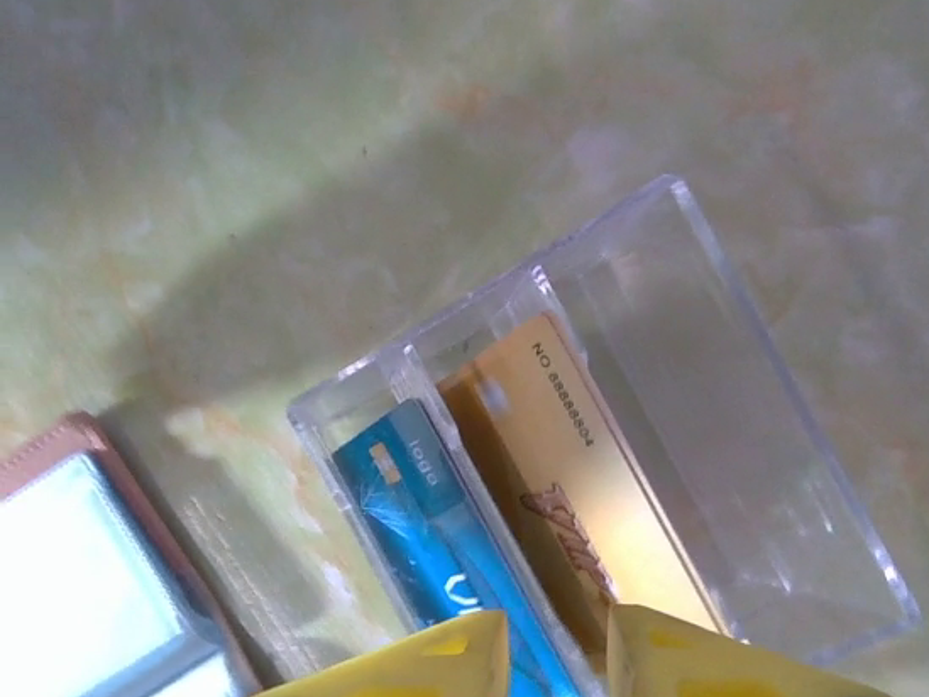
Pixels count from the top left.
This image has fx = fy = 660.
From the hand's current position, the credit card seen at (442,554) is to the left.
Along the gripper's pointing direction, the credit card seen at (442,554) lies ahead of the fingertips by 6.4 centimeters.
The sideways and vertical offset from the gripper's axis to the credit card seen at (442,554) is 2.8 centimeters left and 3.7 centimeters down.
